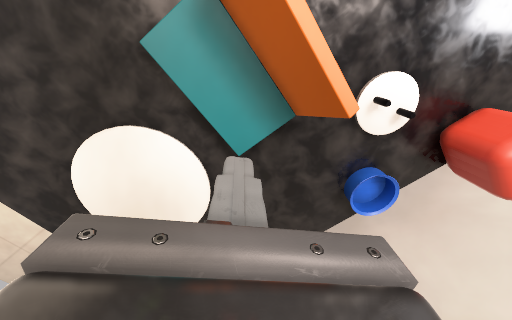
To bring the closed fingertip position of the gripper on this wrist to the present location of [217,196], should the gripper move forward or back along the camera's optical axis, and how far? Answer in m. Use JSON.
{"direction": "back", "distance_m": 0.053}

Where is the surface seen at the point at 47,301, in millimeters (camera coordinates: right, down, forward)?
(-44, 30, 46)

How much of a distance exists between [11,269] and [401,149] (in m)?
2.758

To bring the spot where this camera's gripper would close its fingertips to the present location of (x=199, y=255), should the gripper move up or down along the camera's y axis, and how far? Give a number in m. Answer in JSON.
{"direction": "down", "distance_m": 0.021}

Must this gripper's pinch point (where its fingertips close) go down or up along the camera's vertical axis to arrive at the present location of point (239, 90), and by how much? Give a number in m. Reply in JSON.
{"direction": "up", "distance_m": 0.113}

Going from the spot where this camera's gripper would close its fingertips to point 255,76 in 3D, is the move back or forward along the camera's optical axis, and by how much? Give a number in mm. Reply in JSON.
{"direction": "forward", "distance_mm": 157}

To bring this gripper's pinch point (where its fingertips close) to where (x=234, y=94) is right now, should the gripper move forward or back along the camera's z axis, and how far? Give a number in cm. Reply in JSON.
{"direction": "forward", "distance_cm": 16.6}

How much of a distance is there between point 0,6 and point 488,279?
4.163ft

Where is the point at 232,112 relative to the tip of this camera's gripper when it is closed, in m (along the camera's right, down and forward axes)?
(-0.024, -0.083, 0.178)

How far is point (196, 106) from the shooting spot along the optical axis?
0.334m

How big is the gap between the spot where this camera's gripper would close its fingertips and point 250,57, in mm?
212

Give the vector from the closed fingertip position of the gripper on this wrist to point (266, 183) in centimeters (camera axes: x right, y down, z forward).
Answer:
(3.5, 4.2, 27.6)

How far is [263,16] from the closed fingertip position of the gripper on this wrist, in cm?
17.6

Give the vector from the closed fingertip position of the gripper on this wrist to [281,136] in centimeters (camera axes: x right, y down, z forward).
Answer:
(6.1, -5.0, 23.3)

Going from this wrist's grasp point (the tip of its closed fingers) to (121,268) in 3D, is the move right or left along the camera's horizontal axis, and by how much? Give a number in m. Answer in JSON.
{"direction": "left", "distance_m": 0.021}

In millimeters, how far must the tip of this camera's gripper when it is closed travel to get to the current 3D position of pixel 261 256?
102

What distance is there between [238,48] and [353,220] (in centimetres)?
106.8

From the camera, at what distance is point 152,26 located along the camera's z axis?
0.310 meters

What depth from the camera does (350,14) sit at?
0.319 meters

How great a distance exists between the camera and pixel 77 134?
372 mm
